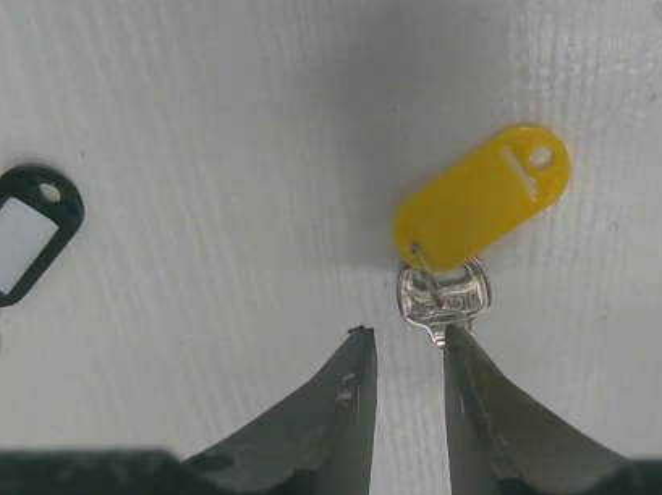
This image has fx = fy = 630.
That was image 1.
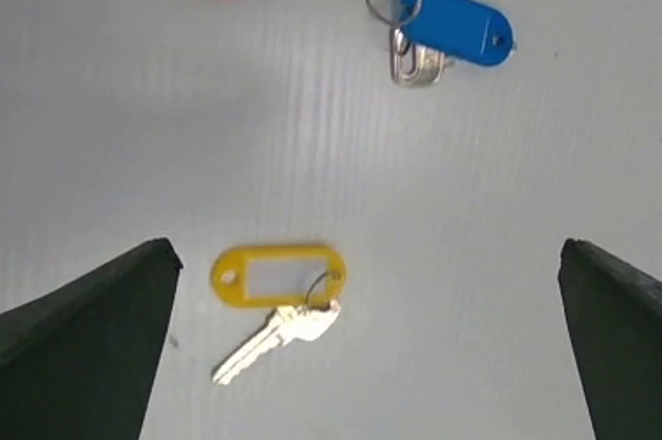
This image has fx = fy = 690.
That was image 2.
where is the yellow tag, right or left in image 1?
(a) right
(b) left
(a) right
